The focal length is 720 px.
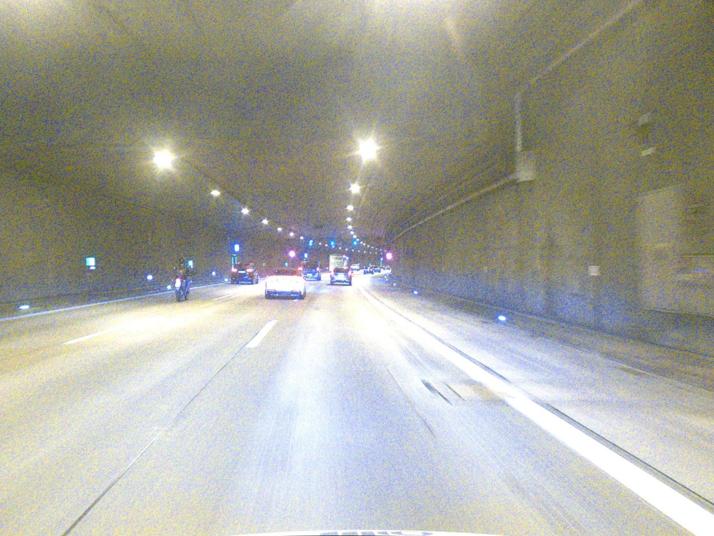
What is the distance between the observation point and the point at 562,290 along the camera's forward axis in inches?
722

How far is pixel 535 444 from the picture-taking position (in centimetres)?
635

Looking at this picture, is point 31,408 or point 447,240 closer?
point 31,408

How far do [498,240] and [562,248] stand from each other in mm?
6757

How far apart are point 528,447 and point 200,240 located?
168 ft

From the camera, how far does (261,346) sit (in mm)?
13661

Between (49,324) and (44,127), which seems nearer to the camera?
(49,324)

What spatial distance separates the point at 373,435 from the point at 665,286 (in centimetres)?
823

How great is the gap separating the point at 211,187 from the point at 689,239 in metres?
25.0

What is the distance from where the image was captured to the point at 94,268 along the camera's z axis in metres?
30.8

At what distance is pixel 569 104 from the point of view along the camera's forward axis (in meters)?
17.6

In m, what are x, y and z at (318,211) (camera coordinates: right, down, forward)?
(-2.66, -3.74, 49.62)

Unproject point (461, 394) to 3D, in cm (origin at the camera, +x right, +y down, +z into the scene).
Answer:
(127, 146, 881)

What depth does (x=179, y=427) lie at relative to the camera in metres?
6.74

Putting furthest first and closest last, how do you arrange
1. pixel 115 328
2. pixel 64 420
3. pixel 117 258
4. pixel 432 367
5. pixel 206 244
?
pixel 206 244, pixel 117 258, pixel 115 328, pixel 432 367, pixel 64 420

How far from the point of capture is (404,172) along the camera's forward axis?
29.7m

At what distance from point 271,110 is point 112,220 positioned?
15677mm

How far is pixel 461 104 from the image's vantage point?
21.5 metres

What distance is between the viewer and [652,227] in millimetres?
13234

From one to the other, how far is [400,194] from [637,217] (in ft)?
84.1

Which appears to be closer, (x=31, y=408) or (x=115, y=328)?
(x=31, y=408)

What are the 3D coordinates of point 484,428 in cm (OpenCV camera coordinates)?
(122, 146, 693)

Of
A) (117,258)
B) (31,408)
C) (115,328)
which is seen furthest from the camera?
(117,258)
